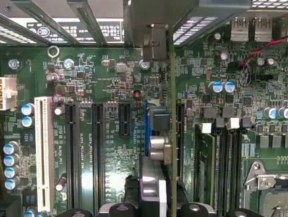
Assess if the gpu located at x=168, y=142 is at a larger distance from the camera than the motherboard located at x=106, y=75.
=> No
For this image, determine the depth of the spot at pixel x=207, y=116. (Unit: centimetres) A rough figure will do.
=> 21 cm
Tell me the distance from the camera to the spot at pixel x=48, y=151. (Unit: centimetres) A rough figure will do.
=> 19 cm
From where this photo was taken, how far away is the spot at pixel x=140, y=81? (Unit: centimetres) A rough figure will do.
=> 20 cm
Estimate how far from the lens the spot at pixel x=33, y=130 is. (Unit: centimetres) A rough figure will do.
=> 20 cm
Compute the depth of the spot at pixel x=212, y=114 in camera coordinates. (Unit: centimetres) A rough figure will do.
=> 20 cm
